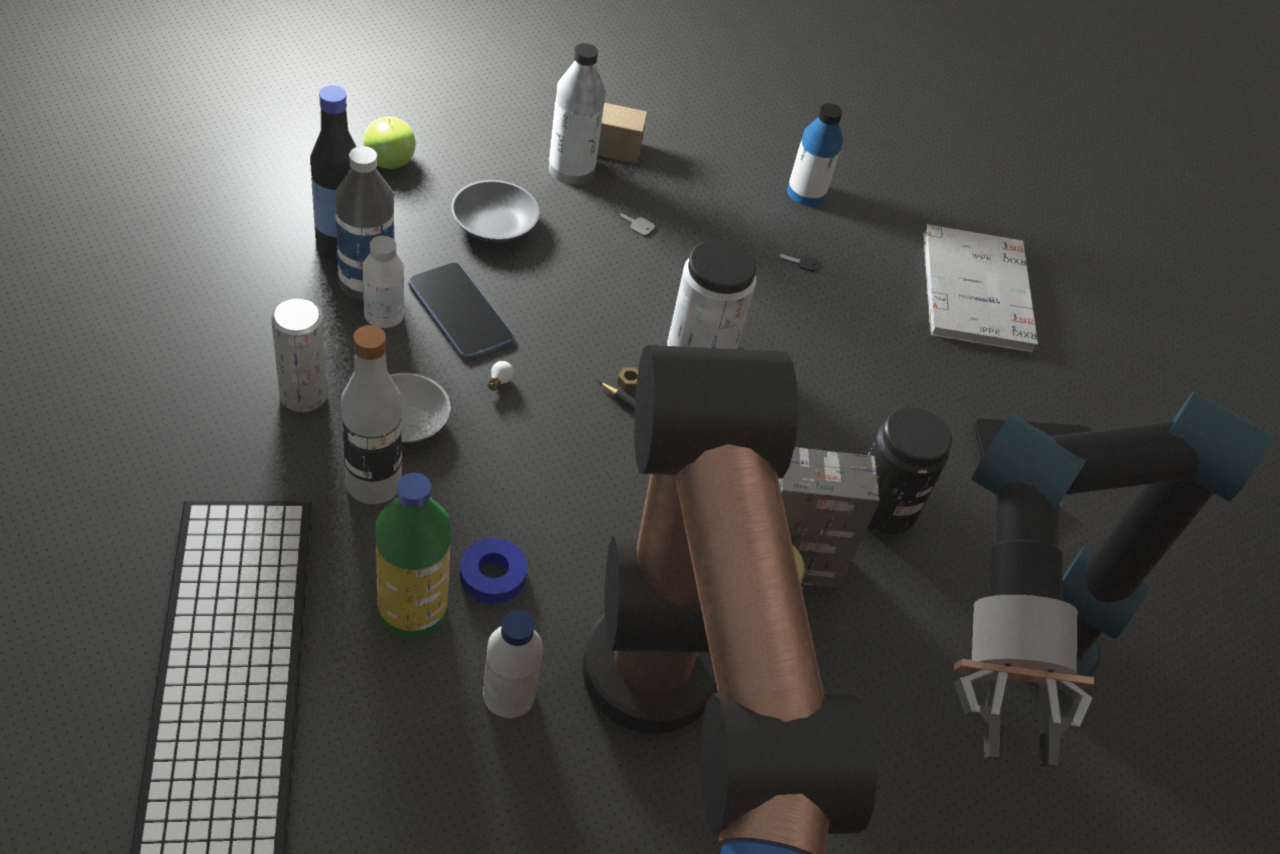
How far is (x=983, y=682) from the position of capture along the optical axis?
1378 millimetres

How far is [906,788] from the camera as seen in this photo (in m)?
1.29

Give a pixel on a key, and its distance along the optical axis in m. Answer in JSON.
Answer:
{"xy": [639, 225], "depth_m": 1.755}

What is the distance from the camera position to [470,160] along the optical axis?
1.80 meters

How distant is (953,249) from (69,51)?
1253mm

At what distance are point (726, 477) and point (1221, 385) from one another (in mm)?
990

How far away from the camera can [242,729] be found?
1218 millimetres

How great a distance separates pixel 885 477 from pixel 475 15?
104.6cm

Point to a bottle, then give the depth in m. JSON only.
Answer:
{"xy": [329, 166], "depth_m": 1.530}

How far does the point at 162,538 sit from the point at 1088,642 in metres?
0.95

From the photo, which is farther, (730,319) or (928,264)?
(928,264)

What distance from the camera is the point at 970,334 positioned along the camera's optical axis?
5.568ft

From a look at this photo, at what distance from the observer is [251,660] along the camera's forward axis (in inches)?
49.76

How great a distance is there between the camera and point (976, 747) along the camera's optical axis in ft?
4.36

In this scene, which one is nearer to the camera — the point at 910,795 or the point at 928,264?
the point at 910,795

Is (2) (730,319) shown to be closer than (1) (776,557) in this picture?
No

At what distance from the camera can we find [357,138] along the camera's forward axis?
70.63 inches

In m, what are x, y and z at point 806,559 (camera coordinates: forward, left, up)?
(1.388, -0.176, -0.140)

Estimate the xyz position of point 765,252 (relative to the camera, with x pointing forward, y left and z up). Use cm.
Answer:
(176.1, -16.8, 23.4)
